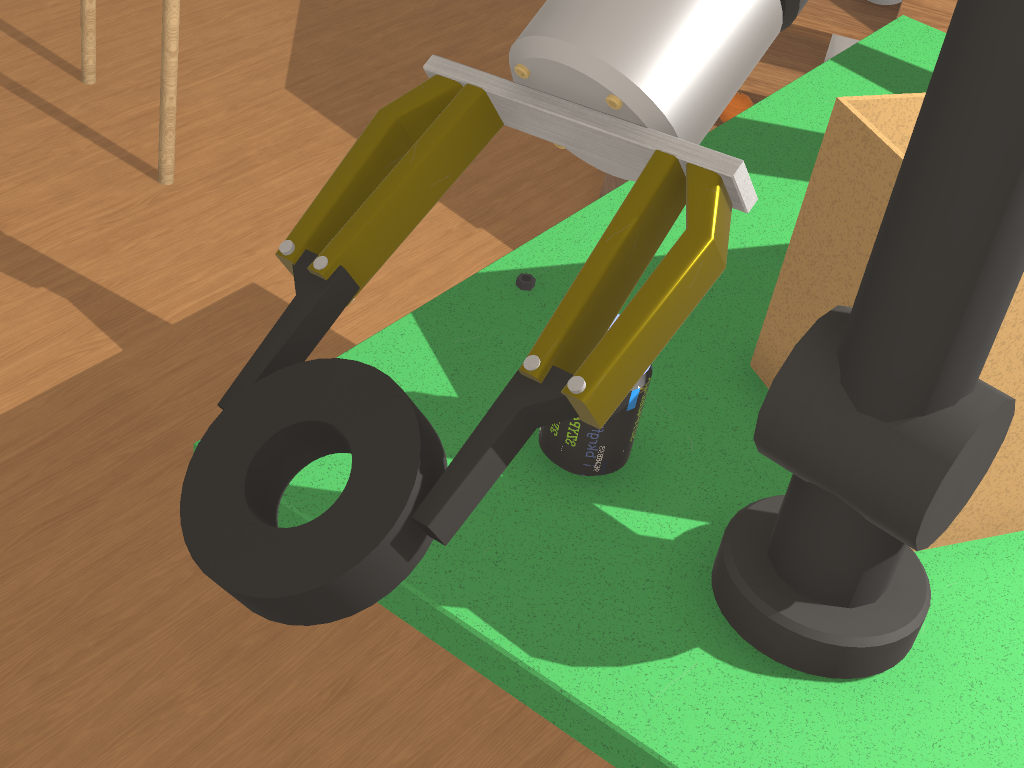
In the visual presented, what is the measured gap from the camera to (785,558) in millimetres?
901

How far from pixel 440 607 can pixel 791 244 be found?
36.7 centimetres

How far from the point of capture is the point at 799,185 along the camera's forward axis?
4.471 feet

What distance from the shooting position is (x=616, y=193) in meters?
1.30

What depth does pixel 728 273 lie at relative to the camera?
123.0cm

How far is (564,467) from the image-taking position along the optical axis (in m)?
1.00

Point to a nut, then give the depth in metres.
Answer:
(525, 282), 1.160 metres

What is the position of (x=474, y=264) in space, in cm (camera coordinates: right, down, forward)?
(-6.5, -20.9, 271.1)

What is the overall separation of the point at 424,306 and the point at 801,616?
0.38 metres

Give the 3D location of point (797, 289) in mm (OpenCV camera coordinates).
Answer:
(196, -65, 1068)

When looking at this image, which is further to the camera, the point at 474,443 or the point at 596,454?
the point at 596,454

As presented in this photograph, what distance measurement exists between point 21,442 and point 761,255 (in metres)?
1.29

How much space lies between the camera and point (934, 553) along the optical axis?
1.00m

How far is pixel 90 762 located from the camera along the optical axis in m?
1.77

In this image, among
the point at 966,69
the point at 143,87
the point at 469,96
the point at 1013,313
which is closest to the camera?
the point at 469,96

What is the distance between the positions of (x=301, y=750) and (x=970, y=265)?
1283 millimetres

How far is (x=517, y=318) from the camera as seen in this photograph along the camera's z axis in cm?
113.4

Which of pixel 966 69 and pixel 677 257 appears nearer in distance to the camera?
pixel 677 257
